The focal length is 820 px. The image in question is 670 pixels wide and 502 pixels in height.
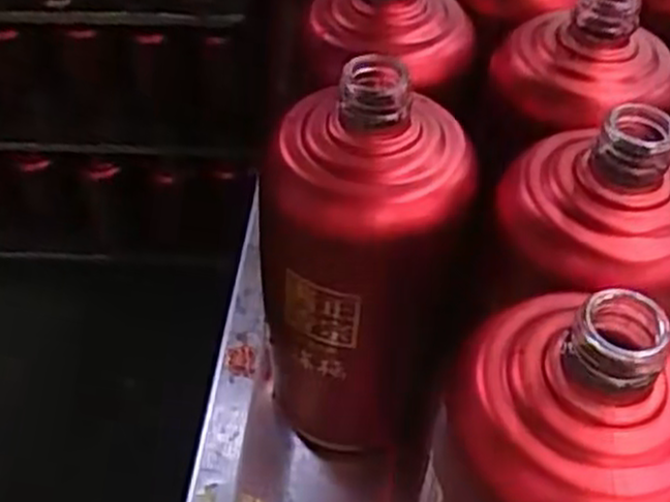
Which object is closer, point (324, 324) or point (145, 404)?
point (324, 324)

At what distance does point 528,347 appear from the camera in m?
0.234

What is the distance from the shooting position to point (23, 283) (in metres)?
1.266

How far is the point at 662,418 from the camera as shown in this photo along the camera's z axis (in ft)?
0.706

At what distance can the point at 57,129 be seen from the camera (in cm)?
116.6

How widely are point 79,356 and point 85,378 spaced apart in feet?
0.121

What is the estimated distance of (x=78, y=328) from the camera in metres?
1.276

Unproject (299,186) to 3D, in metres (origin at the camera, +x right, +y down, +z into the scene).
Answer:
(-0.013, -0.023, 0.295)

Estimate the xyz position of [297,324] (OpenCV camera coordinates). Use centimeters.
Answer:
(-1.5, 2.9, 32.6)

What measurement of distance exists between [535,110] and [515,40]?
0.032 meters

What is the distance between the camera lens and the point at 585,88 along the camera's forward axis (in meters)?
0.326

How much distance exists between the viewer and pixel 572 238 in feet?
0.904

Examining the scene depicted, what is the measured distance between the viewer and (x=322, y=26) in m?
0.359

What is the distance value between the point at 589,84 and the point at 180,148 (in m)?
0.907

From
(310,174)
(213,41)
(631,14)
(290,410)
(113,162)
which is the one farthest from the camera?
(113,162)

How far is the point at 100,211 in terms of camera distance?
129.6 cm

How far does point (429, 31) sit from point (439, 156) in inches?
3.43

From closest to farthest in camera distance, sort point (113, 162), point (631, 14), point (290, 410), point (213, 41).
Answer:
point (631, 14) < point (290, 410) < point (213, 41) < point (113, 162)

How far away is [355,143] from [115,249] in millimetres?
1044

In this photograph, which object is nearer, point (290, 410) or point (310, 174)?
point (310, 174)

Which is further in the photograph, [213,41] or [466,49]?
[213,41]

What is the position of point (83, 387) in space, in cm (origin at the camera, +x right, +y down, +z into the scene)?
(-39.2, 21.4, 129.7)

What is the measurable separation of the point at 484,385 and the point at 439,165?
0.291 ft
